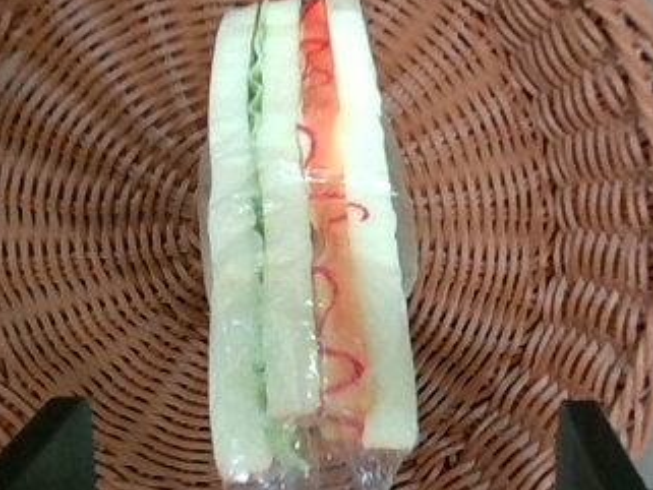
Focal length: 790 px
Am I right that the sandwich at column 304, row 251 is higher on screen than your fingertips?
Yes.
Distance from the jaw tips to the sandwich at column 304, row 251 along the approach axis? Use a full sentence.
Along the tool axis, the sandwich at column 304, row 251 sits beyond the tool tip by 0.036 m.
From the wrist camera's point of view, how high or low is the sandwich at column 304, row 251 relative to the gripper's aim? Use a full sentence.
In the gripper frame, the vertical correction needed to align with the sandwich at column 304, row 251 is 0.024 m up.
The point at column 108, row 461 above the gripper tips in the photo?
No.
